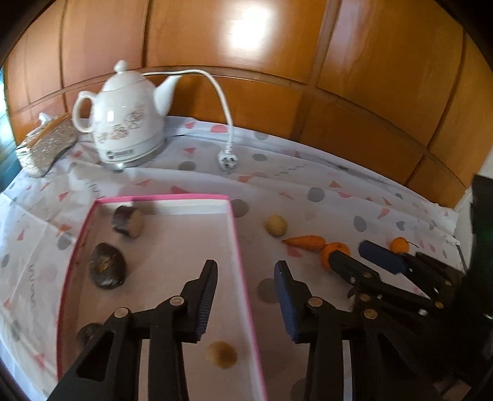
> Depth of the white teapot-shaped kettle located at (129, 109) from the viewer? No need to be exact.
226 millimetres
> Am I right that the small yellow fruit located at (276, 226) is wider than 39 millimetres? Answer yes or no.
No
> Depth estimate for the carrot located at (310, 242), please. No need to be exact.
231 millimetres
